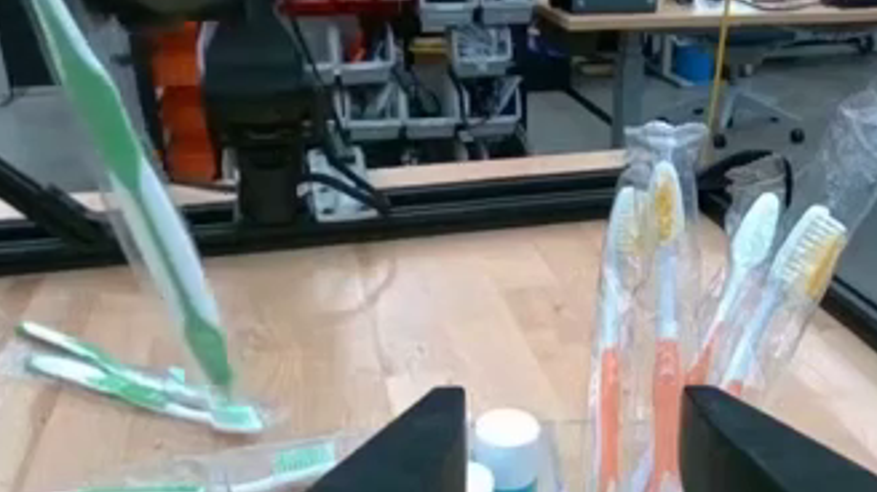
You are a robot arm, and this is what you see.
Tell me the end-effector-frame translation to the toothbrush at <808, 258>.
3.8 inches to the right, 1.7 inches down, 7.1 inches forward.
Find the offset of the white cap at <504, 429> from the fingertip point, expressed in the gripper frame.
0.3 inches to the left, 4.1 inches down, 6.7 inches forward.
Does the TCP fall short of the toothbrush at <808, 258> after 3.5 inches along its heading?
Yes.
